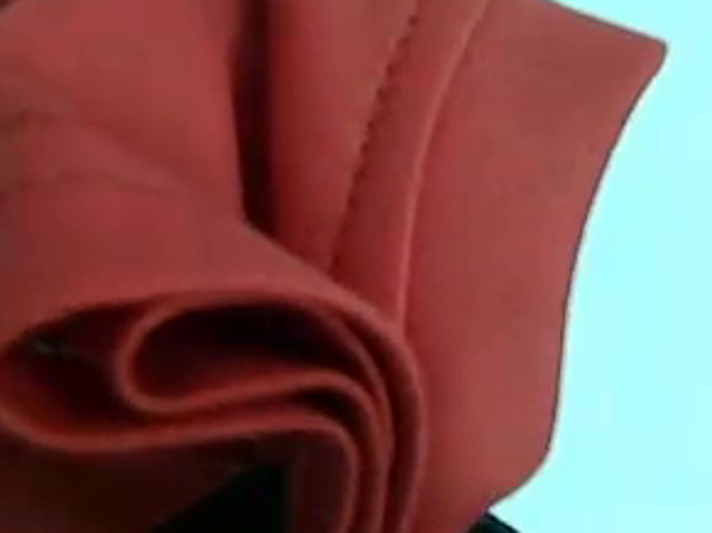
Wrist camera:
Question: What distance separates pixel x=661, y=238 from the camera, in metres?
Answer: around 0.204 m

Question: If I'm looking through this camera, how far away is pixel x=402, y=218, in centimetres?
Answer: around 12.3 cm

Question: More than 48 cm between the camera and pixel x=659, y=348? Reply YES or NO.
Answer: NO

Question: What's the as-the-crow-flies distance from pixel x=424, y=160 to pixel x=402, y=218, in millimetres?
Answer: around 7 mm

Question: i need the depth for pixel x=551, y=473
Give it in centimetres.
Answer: around 20.0 cm

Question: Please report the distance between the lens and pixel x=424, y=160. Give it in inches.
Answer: around 4.9 in

